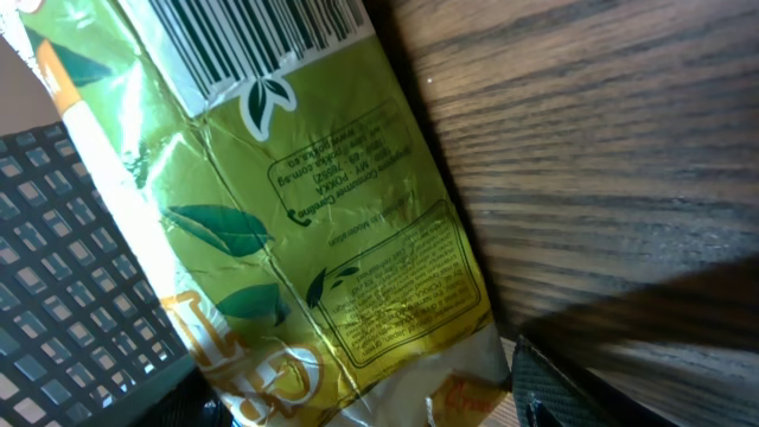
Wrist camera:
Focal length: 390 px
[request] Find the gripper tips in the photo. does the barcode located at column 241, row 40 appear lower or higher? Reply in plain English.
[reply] The barcode located at column 241, row 40 is higher in the photo.
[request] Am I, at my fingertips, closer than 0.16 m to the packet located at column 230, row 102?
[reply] yes
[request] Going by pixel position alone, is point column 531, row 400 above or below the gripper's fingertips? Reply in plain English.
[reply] In the picture, point column 531, row 400 is below the gripper's fingertips.
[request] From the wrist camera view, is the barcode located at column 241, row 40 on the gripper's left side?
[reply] yes
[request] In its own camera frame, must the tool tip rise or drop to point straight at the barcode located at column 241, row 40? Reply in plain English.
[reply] Go up to aim at the barcode located at column 241, row 40.
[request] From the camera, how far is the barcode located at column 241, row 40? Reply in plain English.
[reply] 0.056 m.
